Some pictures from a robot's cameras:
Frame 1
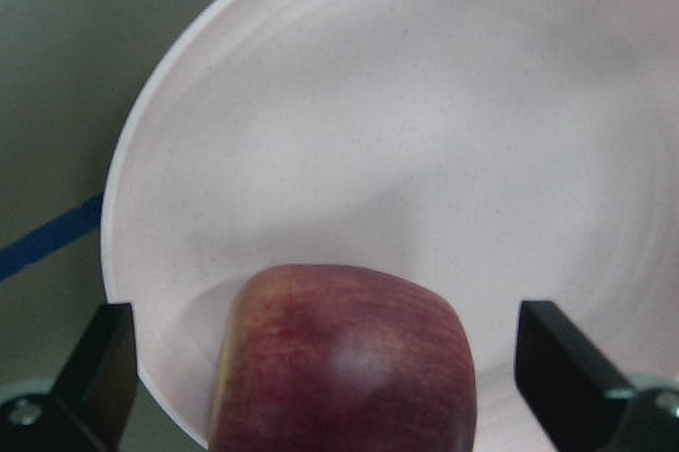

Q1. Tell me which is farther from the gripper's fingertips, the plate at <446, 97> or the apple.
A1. plate

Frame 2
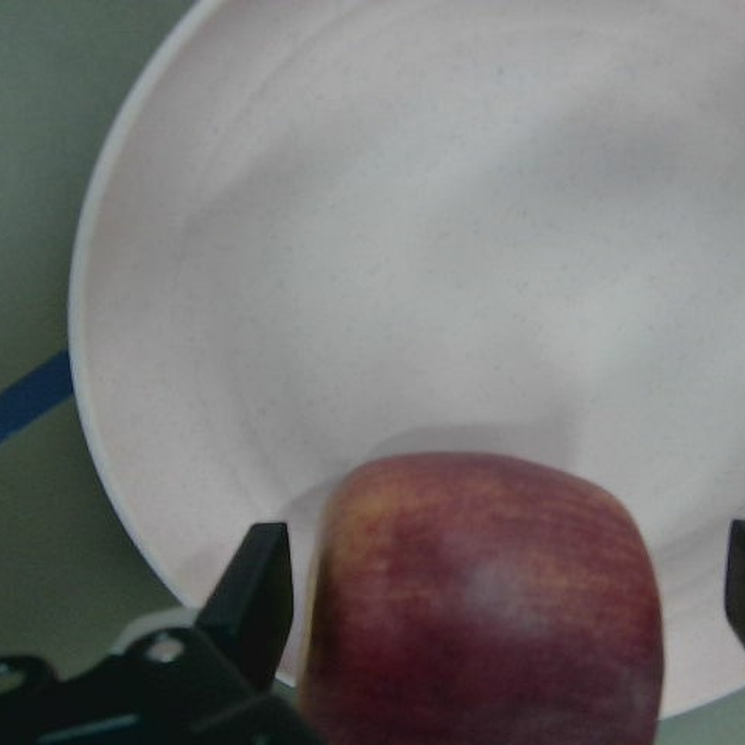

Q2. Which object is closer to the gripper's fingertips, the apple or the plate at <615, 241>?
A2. apple

